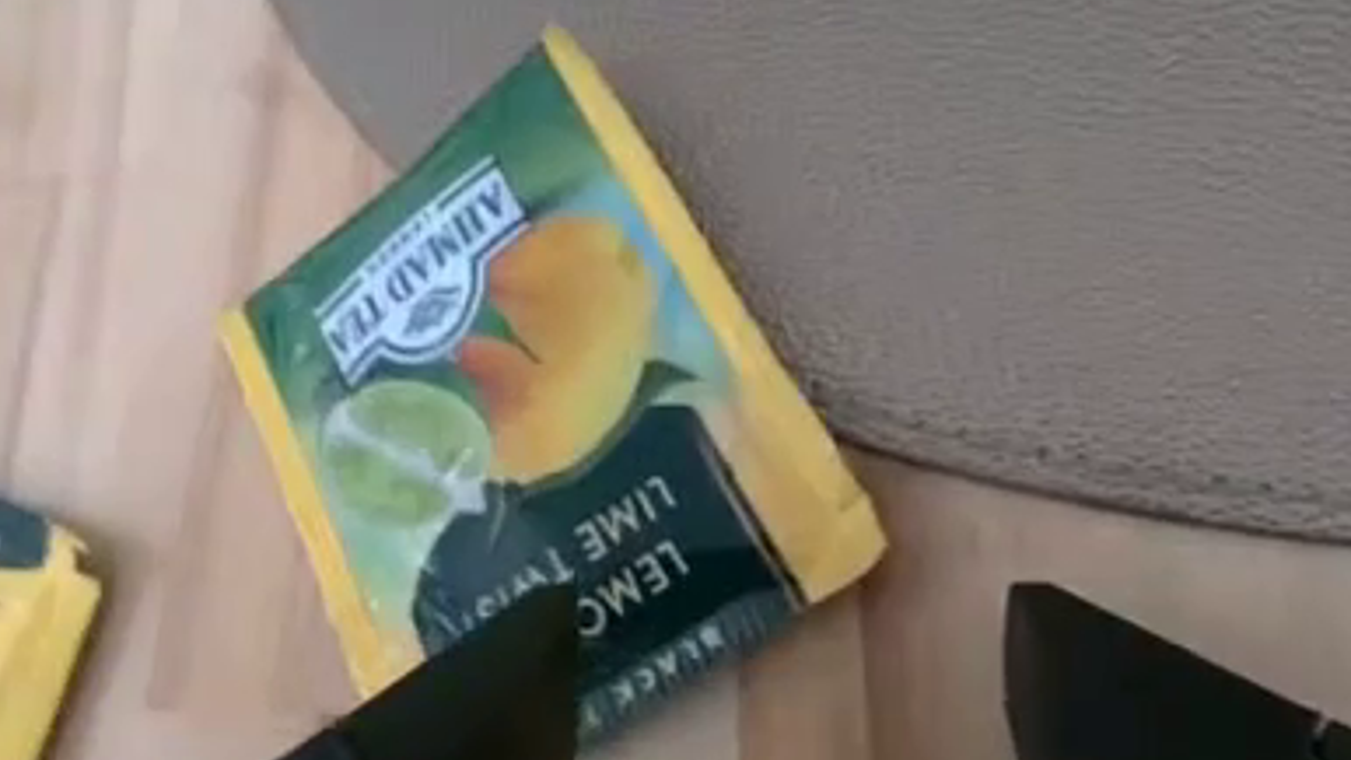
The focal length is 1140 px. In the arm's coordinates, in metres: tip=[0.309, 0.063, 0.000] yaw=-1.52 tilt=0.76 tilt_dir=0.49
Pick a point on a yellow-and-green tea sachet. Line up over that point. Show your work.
Yellow-and-green tea sachet: at (540, 429)
Spot straight below the gripper: (824, 653)
Error right in the image: about -0.028 m
Error up in the image: about 0.024 m
Image right, in the arm's axes = (cos(yaw), sin(yaw)) = (cos(-1.52), sin(-1.52)) = (0.051, -0.999)
Image up, in the arm's axes = (-sin(yaw), cos(yaw)) = (0.999, 0.051)
Move = error right * image right + error up * image up = -0.028 * (0.051, -0.999) + 0.024 * (0.999, 0.051) = (0.023, 0.029) m
New position = tip + move = (0.309, 0.063) + (0.023, 0.029) = (0.332, 0.092) m
Distance to move = sqrt(0.023^2 + 0.029^2) = 0.037 m
Lined up to begin with (within 0.02 m)? 0.037 >= 0.02, so no
